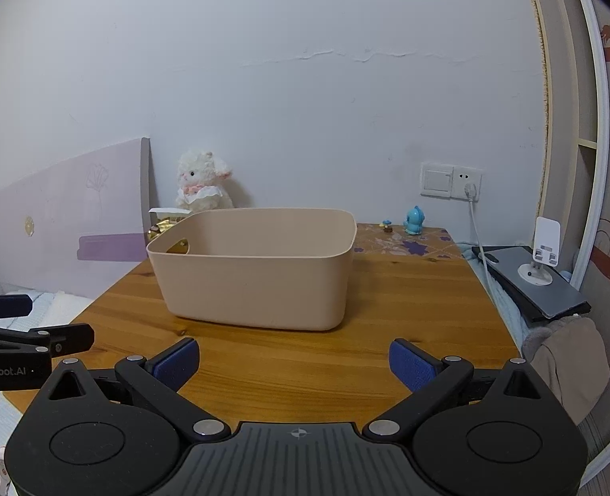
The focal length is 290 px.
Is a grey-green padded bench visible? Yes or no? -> no
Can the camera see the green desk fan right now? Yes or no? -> no
Does the photo show a white phone stand? Yes or no? -> yes
Give a pixel on the wall socket, and its distance along the optical axis in mm. It may not be in the frame, in which case answer 'can't see it'. -> column 468, row 181, 707 millimeters
How far from the camera would you say the purple-flowered mat is? Answer in a sentence. It may not be in the frame, in which case answer 'can't see it'. -> The purple-flowered mat appears at a camera distance of 681 millimeters.
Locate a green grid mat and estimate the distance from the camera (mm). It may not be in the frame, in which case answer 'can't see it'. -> can't see it
From the camera's viewpoint, is the surface at column 385, row 74 closer in than the surface at column 259, row 203? Yes or no? -> yes
